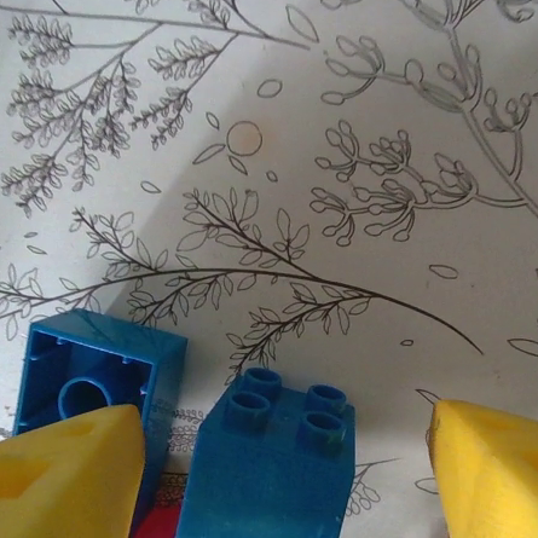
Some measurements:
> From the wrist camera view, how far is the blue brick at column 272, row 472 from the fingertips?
9mm.
